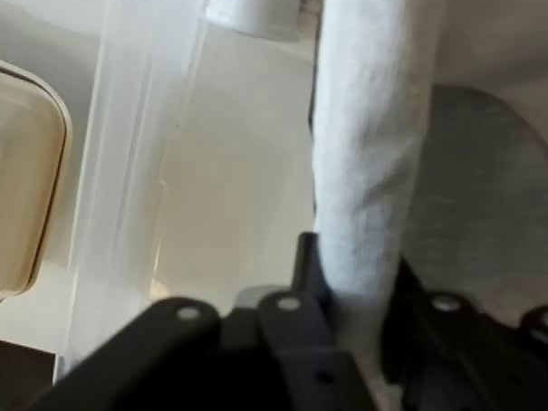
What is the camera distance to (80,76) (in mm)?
380

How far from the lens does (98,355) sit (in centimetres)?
10.7

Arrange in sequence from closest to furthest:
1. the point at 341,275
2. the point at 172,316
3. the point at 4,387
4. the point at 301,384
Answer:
the point at 301,384 → the point at 172,316 → the point at 341,275 → the point at 4,387

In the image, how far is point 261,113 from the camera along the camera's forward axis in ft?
1.258

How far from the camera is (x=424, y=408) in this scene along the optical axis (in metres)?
0.124

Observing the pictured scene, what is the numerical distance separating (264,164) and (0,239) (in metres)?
0.157

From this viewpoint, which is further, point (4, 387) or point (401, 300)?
point (4, 387)

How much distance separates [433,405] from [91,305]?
366 mm

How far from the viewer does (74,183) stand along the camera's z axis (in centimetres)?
40.7

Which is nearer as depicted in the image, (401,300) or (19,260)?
(401,300)

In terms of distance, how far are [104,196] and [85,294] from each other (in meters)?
0.078

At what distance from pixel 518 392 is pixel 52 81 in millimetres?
343

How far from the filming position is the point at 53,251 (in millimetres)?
430

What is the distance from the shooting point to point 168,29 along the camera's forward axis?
363 millimetres

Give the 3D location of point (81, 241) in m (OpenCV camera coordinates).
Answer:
(-0.126, 0.023, 0.425)

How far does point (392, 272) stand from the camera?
14.1 cm

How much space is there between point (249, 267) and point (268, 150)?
8.4cm

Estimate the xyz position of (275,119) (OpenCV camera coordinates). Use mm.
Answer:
(0, -49, 385)

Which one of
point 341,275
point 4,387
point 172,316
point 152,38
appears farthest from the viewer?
point 4,387

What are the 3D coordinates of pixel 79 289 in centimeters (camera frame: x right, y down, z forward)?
(-13.3, 5.7, 44.2)

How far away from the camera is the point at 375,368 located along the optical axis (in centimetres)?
14.3

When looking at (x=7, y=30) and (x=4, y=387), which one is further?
(x=4, y=387)

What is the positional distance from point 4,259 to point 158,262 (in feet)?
0.335
